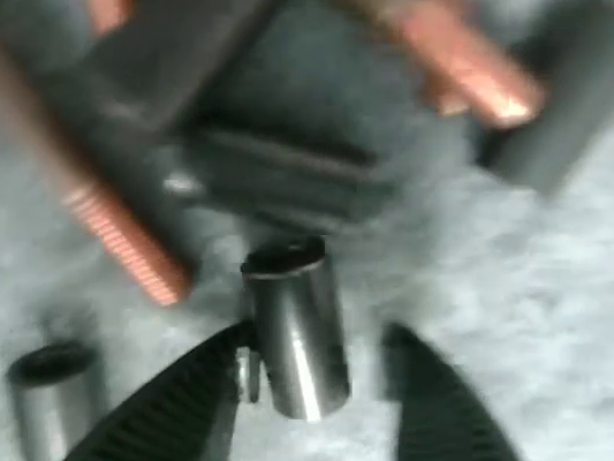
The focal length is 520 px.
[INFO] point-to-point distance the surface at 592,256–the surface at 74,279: 0.11 metres
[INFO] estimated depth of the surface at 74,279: 0.11 metres
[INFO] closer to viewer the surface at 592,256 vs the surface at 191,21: the surface at 191,21
